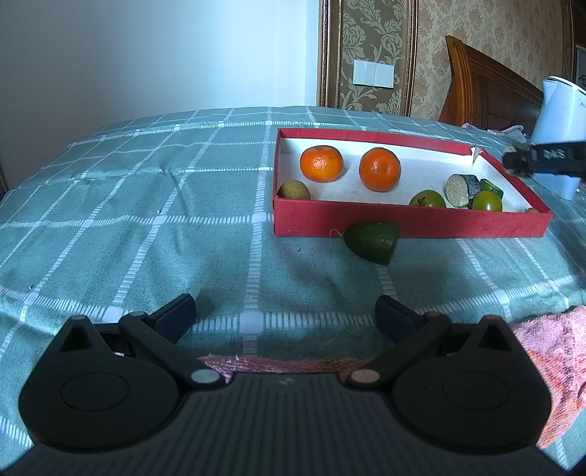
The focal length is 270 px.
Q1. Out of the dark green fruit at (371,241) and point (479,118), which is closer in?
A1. the dark green fruit at (371,241)

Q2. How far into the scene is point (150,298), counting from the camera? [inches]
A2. approximately 6.1 in

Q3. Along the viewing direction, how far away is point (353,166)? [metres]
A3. approximately 0.316 m

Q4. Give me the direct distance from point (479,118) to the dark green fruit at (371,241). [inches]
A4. approximately 48.7 in

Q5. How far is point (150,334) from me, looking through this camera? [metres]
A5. approximately 0.077 m

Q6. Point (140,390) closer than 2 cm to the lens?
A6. no

